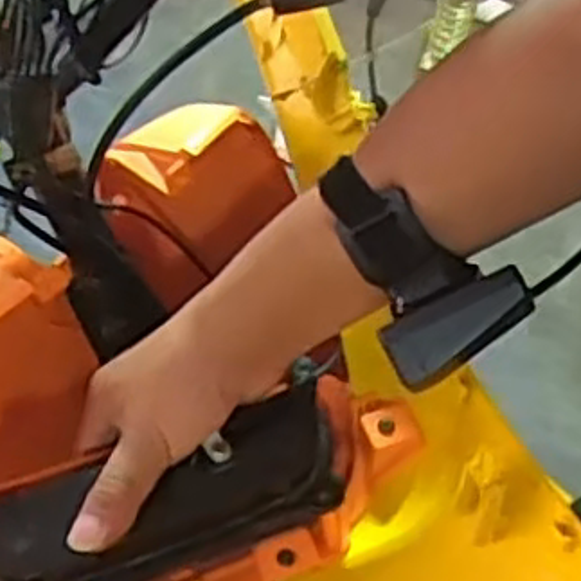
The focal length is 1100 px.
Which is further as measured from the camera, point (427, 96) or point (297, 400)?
point (297, 400)

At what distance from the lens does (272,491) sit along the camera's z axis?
0.559m

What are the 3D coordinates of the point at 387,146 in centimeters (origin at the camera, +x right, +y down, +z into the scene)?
(4.3, -6.4, 48.7)

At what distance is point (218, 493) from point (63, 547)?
3.09 inches

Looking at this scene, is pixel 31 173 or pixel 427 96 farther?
pixel 31 173

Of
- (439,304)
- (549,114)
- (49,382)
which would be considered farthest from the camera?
(49,382)

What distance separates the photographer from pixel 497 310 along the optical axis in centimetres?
49.5

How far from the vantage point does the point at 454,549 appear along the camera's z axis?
0.529 meters

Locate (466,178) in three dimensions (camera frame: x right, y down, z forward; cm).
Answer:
(7.6, -4.8, 47.3)

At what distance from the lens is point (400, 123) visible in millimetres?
482

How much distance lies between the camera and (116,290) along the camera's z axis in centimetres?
61.9

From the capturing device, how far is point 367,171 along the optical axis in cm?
49.4

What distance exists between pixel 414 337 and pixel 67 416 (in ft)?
0.994

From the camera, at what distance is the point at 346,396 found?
2.035ft

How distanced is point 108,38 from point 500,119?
0.623ft

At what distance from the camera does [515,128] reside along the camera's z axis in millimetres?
456

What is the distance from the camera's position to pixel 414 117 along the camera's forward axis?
476 mm

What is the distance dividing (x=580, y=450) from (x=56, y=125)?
109.1 cm

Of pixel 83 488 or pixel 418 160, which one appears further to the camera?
pixel 83 488

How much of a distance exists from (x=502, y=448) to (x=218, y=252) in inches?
11.64

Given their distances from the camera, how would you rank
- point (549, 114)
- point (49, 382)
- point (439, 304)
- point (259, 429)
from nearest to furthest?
point (549, 114) → point (439, 304) → point (259, 429) → point (49, 382)

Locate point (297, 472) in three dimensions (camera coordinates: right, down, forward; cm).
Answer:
(0.3, 9.0, 55.5)
